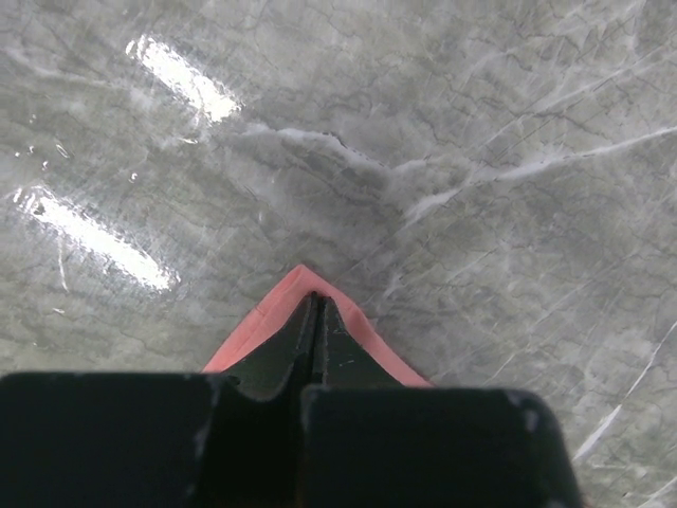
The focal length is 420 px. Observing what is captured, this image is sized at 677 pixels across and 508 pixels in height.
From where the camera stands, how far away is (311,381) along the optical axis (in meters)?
0.080

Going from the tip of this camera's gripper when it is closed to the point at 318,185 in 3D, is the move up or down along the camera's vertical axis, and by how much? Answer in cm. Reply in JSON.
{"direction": "up", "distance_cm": 4.2}

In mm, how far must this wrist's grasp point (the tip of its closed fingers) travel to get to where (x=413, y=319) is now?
39

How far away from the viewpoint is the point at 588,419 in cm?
19.1

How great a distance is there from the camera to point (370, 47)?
135mm

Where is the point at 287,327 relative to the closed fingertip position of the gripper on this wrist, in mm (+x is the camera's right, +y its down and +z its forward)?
(-7, 1, -40)

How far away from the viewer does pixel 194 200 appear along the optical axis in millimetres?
139

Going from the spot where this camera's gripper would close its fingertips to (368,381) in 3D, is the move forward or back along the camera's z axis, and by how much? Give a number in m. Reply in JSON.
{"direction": "back", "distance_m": 0.071}

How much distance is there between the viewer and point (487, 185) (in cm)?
15.3

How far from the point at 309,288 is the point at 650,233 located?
14.2cm

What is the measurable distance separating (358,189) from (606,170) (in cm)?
9.8

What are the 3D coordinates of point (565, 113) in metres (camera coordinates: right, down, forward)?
(0.084, -0.052, 0.150)

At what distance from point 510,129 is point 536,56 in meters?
0.026

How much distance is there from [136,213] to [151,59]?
4.8 centimetres

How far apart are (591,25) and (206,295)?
0.166 metres

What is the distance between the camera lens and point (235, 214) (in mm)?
142

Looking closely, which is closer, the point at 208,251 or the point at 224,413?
the point at 224,413

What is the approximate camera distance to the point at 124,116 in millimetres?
129

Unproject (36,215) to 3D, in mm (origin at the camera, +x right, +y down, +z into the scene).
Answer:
(-98, -13, 133)

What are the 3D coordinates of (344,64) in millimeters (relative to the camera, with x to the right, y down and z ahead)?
(2, -63, 135)

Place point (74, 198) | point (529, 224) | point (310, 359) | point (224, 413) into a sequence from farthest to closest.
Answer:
point (529, 224)
point (74, 198)
point (310, 359)
point (224, 413)

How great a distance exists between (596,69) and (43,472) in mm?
184

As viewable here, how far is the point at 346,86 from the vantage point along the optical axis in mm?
137

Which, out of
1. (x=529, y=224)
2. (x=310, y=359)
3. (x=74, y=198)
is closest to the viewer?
(x=310, y=359)

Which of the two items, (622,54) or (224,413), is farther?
(622,54)

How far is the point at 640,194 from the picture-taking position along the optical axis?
164 millimetres

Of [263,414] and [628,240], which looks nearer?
[263,414]
